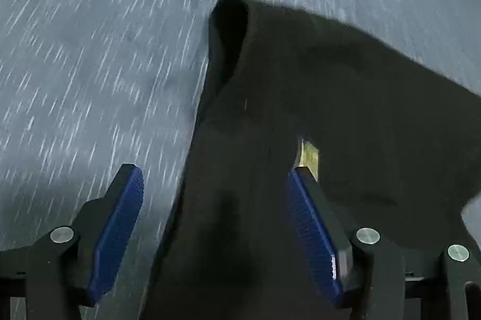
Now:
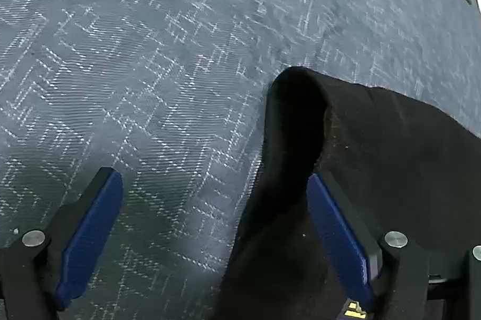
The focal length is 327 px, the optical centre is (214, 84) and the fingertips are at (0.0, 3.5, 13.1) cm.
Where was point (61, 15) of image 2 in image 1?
out of view
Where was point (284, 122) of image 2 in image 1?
[221, 34]
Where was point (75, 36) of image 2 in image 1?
out of view
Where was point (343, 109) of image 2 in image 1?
[263, 22]
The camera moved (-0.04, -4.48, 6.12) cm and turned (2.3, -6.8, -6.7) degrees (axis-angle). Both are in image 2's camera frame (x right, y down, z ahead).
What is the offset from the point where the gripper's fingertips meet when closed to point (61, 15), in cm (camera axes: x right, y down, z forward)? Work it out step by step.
Same point in image 1: out of view, so can't triangulate
Depth by eye ≈ 15.7 cm
Right of the camera ≈ -8.1 cm
Down from the camera ≈ -3.7 cm
From the fingertips = (right, down, depth) - fingertips = (-8.1, -3.7, 15.7) - (0.0, 3.5, 13.1) = (-8.1, -7.2, 2.6) cm
Between the fingers? no
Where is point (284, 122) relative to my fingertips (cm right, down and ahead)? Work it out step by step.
Same point in image 1: (221, 34)
Lens distortion: small
Without the rotation = (221, 34) rotated by (-2.3, 6.8, 6.7) degrees = (265, 50)
Parallax in y = 50 - 122 = -72 px
Pixels from centre = 50 - 84 = -34 px
Depth = (focal length · move down - pixels from centre · move ahead) / parallax = (327 · (-4.48) - (-34) · 6.12) / (-72) = (-1464.96 - (-208.08)) / (-72) = -1256.88 / (-72) = 17.5 cm
Right of the camera = (x - centre x) · depth / focal length = (284 - 214) · 17.5 / 327 = 3.7 cm
Down from the camera = (y - centre y) · depth / focal length = (122 - 84) · 17.5 / 327 = 2.0 cm
From the fingertips = (right, down, depth) - fingertips = (3.7, 2.0, 17.5) - (0.0, 3.5, 13.1) = (3.7, -1.5, 4.4) cm
Between the fingers? no
